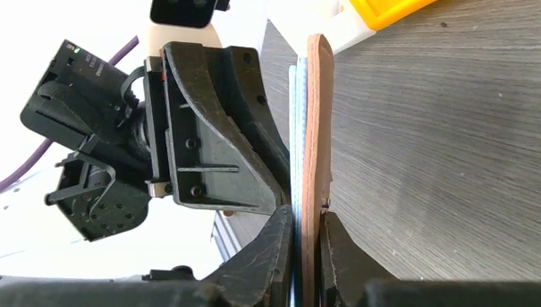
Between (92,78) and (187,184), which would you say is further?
(92,78)

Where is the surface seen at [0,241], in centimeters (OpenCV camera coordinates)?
(-22.5, 7.4, 34.7)

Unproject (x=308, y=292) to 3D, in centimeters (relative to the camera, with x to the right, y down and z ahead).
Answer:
(1.1, 4.0, 10.8)

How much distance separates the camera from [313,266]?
0.109 m

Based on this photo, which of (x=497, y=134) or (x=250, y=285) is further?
(x=497, y=134)

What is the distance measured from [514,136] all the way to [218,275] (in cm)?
19.3

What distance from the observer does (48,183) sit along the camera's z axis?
1.136 feet

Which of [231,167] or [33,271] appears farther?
[33,271]

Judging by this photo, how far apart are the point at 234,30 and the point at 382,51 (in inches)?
17.21

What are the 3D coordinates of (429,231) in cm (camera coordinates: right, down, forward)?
(10.9, 5.3, 25.2)

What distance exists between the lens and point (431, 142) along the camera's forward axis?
26.4 centimetres

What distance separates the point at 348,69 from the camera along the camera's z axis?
38.9 centimetres

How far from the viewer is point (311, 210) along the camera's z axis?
11.3 cm

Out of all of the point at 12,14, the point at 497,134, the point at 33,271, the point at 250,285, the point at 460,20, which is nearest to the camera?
the point at 250,285

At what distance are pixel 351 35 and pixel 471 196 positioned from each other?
0.171 metres

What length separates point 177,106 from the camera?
0.242 metres

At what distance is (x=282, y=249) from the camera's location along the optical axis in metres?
0.098

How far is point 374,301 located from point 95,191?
1.088 feet

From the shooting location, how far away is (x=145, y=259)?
0.811 m

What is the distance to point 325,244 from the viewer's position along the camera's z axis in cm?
10.3

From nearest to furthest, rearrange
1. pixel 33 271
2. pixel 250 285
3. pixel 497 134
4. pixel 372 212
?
pixel 250 285 < pixel 497 134 < pixel 372 212 < pixel 33 271

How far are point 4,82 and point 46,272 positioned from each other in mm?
346

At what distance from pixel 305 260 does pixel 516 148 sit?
0.521ft
